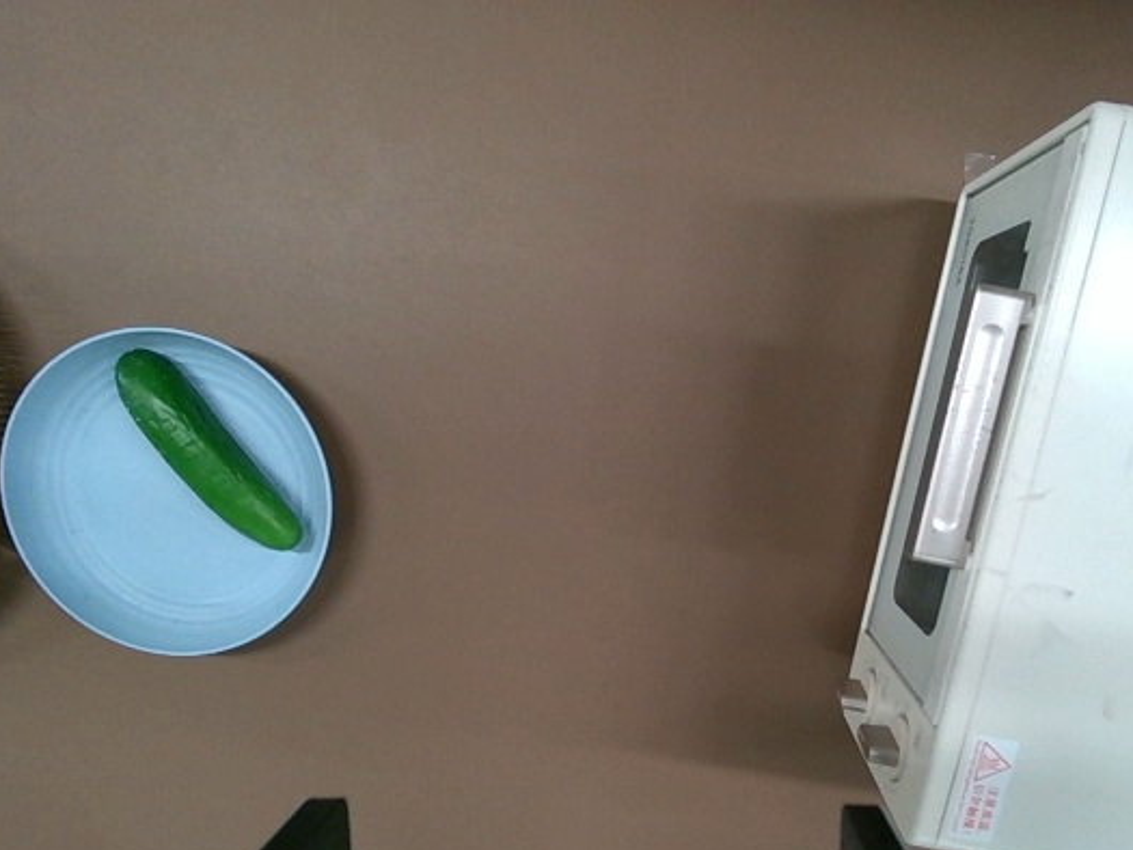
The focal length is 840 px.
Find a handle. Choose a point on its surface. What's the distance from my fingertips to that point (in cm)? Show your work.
Where the fingertips would meet: pixel (611, 804), depth: about 15.5 cm
Handle: pixel (995, 318), depth: about 38.4 cm
Ahead = object depth - fingertip depth = 38.4 - 15.5 = 22.9 cm
Right of the fingertips: about 16.4 cm
Down from the fingertips: about -14.7 cm
Total distance = sqrt(ahead^2 + right^2 + down^2) = sqrt(22.9^2 + 16.4^2 + (-14.7)^2) = 31.8 cm
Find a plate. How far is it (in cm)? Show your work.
Pixel: (119, 540)
Edge pixels: (1, 491), (331, 491)
Apparent span = 331 - 1 = 330 px
Real span: about 22.5 cm
Depth = focal length * real span / apparent span = 840 * 22.5 / 330 = 57.3 cm
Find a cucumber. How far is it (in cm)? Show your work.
Pixel: (167, 408)
Edge pixels: (124, 354), (280, 549)
Apparent span = sqrt((280 - 124)^2 + (549 - 354)^2) = 250 px
Real span: about 16.1 cm
Depth = focal length * real span / apparent span = 840 * 16.1 / 250 = 54.1 cm
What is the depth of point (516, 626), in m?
0.607
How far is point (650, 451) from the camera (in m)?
0.585
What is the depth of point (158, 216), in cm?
55.6
